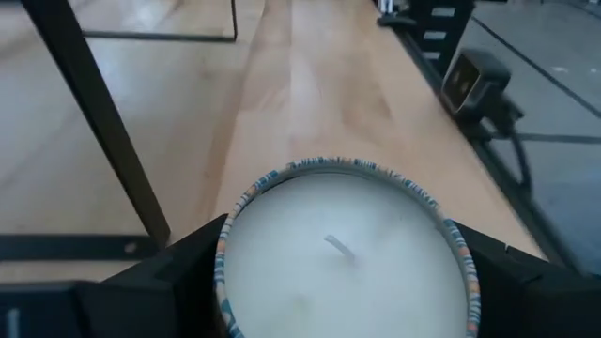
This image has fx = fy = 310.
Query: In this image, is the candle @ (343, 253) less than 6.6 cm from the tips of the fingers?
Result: Yes.
